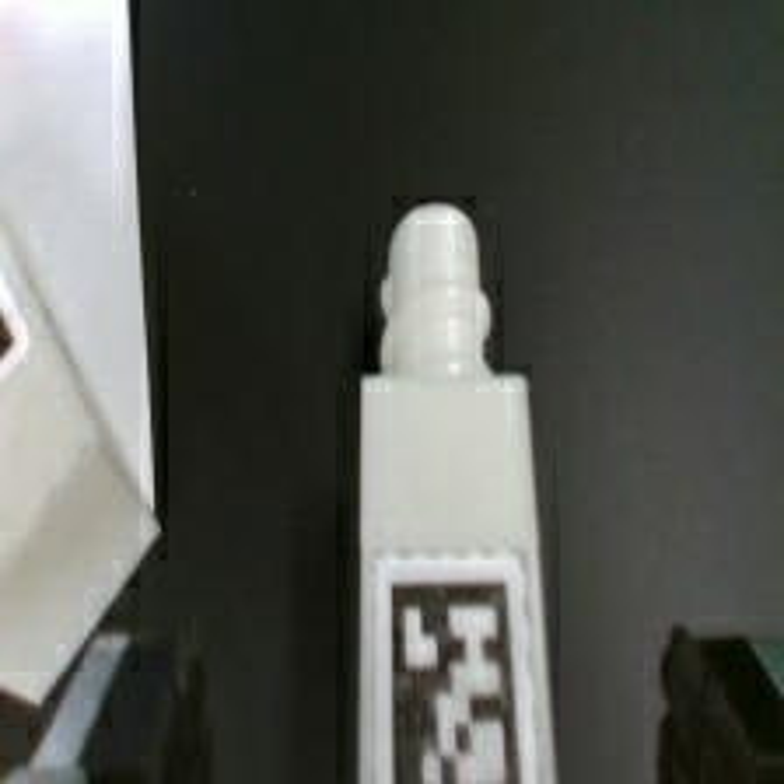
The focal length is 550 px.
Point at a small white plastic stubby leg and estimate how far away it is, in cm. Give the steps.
Position in the image: (456, 684)
Edge pixels: (362, 493), (533, 493)
Apparent size = 533 - 362 = 171 px
True size: about 2.9 cm
Distance from the camera = focal length * true size / apparent size = 550 * 2.9 / 171 = 9.3 cm
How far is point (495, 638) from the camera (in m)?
0.087
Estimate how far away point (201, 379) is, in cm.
13.2
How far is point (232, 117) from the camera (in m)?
0.152
